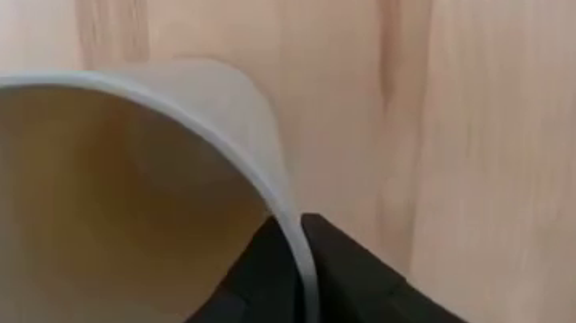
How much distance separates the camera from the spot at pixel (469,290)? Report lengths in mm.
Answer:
198
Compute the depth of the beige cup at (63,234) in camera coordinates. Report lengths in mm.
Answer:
137
